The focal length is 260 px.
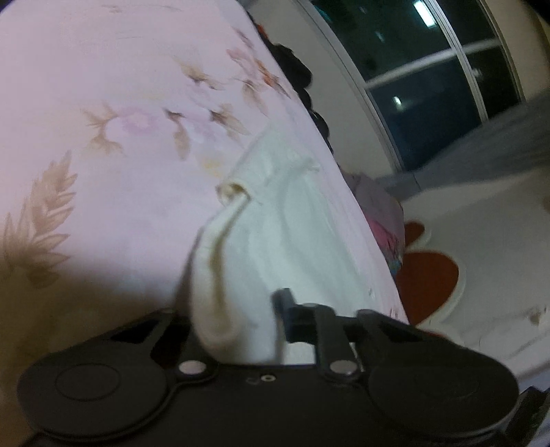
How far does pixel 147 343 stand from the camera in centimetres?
6.7

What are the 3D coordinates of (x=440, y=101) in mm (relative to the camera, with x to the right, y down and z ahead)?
(1299, -994, 1420)

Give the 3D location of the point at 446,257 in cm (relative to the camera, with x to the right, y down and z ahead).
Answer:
(118.0, 16.2, 139.8)

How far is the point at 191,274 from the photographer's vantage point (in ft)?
0.38

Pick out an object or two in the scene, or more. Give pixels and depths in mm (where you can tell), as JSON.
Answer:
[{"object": "white garment", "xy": [275, 224]}, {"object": "bedspread", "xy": [120, 86], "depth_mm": 109}]

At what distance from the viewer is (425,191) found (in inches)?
70.83

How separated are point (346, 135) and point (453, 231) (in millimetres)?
1129

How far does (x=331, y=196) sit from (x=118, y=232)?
31.5 cm

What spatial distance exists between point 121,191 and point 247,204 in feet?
0.28

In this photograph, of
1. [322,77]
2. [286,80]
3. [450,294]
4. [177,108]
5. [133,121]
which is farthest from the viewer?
[322,77]

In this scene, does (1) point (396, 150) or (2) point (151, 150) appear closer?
(2) point (151, 150)

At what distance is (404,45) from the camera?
1276 millimetres

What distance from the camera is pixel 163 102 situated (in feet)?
0.45

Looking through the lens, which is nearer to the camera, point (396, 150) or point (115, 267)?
point (115, 267)

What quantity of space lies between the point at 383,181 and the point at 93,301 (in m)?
2.06

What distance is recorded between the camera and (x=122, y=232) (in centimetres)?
9.4

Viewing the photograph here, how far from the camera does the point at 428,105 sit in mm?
1474

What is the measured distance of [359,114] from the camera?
5.451ft
